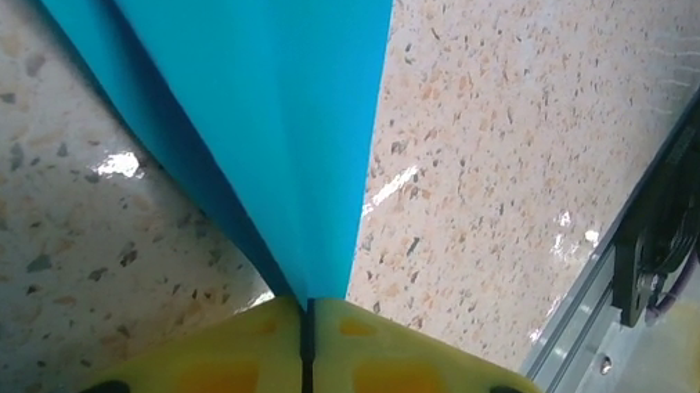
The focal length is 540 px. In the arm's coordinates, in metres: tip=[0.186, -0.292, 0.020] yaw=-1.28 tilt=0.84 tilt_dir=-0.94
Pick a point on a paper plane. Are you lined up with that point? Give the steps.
Paper plane: at (275, 4)
Where the gripper would land if lowered vertically: (265, 301)
Error right in the picture ≈ -0.003 m
Error up in the picture ≈ 0.054 m
Picture right, in the arm's axes = (cos(yaw), sin(yaw)) = (cos(-1.28), sin(-1.28)) = (0.287, -0.958)
Picture up, in the arm's axes = (-sin(yaw), cos(yaw)) = (0.958, 0.287)
Move = error right × picture right + error up × picture up = -0.003 × (0.287, -0.958) + 0.054 × (0.958, 0.287) = (0.051, 0.018) m
Goal = tip + move = (0.186, -0.292) + (0.051, 0.018) = (0.237, -0.274) m
Distance to move = √(0.051² + 0.018²) = 0.054 m
Lined up (within 0.02 m)? 0.054 ≥ 0.02, so no
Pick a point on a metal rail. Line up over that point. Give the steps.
Metal rail: at (572, 328)
Where the gripper would land if lowered vertically: (265, 301)
Error right in the picture ≈ 0.186 m
Error up in the picture ≈ -0.091 m
Picture right, in the arm's axes = (cos(yaw), sin(yaw)) = (cos(-1.28), sin(-1.28)) = (0.287, -0.958)
Picture up, in the arm's axes = (-sin(yaw), cos(yaw)) = (0.958, 0.287)
Move = error right × picture right + error up × picture up = 0.186 × (0.287, -0.958) + (-0.091) × (0.958, 0.287) = (-0.034, -0.204) m
Goal = tip + move = (0.186, -0.292) + (-0.034, -0.204) = (0.152, -0.496) m
Distance to move = √((-0.034)² + (-0.204)²) = 0.207 m
Lined up before the move (within 0.02 m)? 0.207 ≥ 0.02, so no
